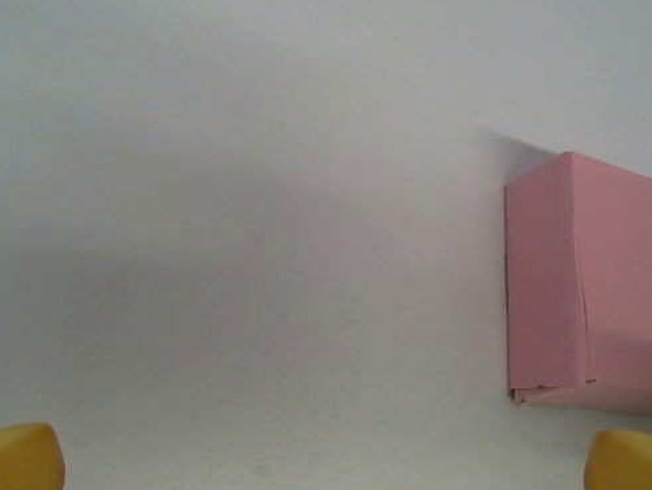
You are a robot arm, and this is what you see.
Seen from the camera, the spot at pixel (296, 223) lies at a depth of 209 mm.
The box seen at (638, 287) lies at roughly 213 mm from the camera.
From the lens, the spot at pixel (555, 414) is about 237 mm away.
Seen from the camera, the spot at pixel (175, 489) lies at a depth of 169 mm.
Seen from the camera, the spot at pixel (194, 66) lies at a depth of 209 mm.
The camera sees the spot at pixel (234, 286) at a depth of 193 mm.
